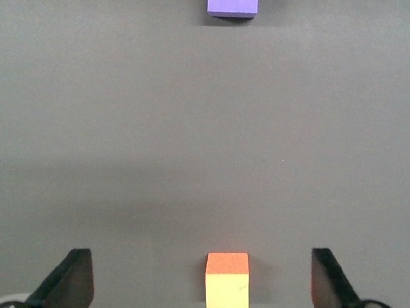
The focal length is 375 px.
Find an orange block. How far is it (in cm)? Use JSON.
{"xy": [227, 282], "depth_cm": 52.1}
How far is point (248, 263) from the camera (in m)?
0.58
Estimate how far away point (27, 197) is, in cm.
57.4
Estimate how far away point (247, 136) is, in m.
0.54
